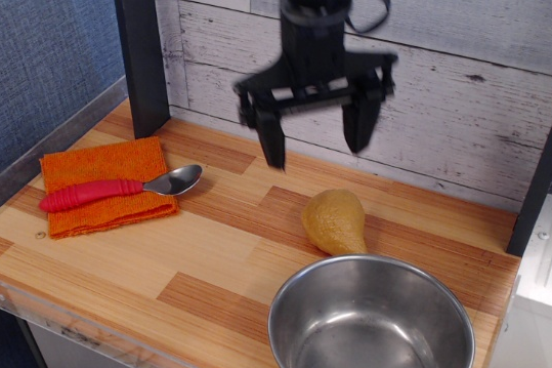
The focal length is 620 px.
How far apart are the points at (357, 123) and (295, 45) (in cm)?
7.5
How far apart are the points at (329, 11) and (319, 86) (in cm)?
5.0
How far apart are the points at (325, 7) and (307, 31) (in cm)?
1.8
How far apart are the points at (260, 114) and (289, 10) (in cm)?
6.4
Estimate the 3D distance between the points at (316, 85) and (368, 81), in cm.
3.8
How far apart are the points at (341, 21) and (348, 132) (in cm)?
10.5
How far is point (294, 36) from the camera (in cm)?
35.8
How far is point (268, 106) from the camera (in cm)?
38.8
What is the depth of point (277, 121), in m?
0.39
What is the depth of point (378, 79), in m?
0.40
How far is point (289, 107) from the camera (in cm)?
39.5
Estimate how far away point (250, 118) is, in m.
0.40
